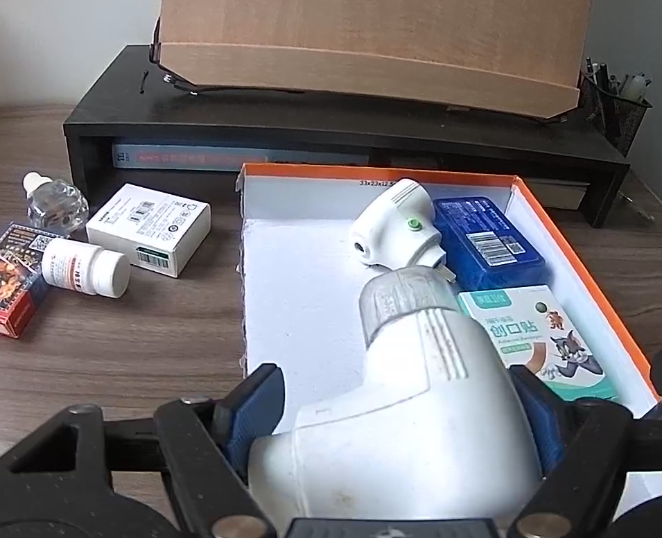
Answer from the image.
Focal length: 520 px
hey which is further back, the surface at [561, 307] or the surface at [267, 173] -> surface at [267, 173]
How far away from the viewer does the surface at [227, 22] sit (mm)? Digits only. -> 387
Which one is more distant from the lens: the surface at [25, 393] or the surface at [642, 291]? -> surface at [642, 291]
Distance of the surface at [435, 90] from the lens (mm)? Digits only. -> 417
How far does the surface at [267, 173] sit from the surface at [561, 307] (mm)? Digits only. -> 230
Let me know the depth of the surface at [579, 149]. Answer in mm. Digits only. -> 422
